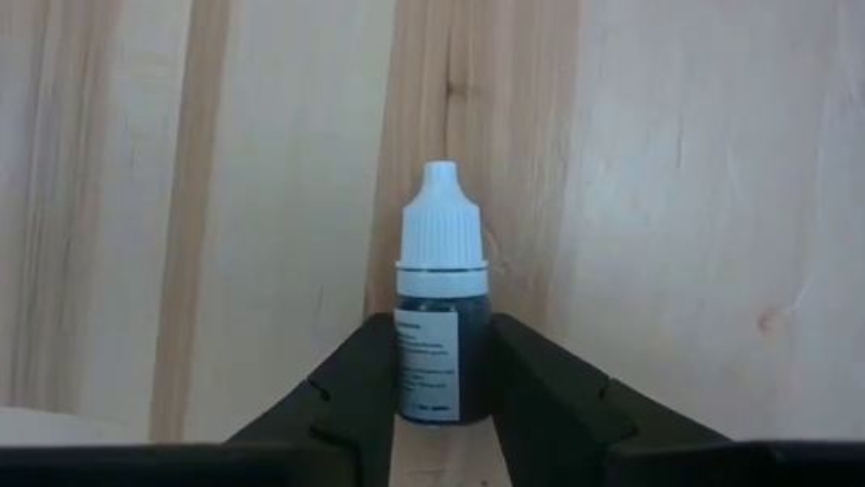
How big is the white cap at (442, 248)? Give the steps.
Actual size ≈ 2.6 cm
Edges: (442, 162), (442, 296)
Apparent size = 296 - 162 = 134 px
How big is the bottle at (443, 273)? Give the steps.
Actual size ≈ 4.9 cm
Edges: (443, 162), (443, 424)
Apparent size = 424 - 162 = 262 px
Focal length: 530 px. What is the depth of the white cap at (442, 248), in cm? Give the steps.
Depth = focal length × actual size / apparent size = 530 × 2.6 / 134 = 10.3 cm
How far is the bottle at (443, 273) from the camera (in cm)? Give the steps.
Depth = focal length × actual size / apparent size = 530 × 4.9 / 262 = 9.9 cm
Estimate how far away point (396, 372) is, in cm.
9.6
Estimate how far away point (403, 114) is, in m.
0.110
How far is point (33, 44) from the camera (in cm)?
11.3
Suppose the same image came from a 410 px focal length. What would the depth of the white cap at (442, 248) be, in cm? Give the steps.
Depth = focal length × actual size / apparent size = 410 × 2.6 / 134 = 8.0 cm
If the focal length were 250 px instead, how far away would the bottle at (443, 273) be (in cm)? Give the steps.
Depth = focal length × actual size / apparent size = 250 × 4.9 / 262 = 4.7 cm
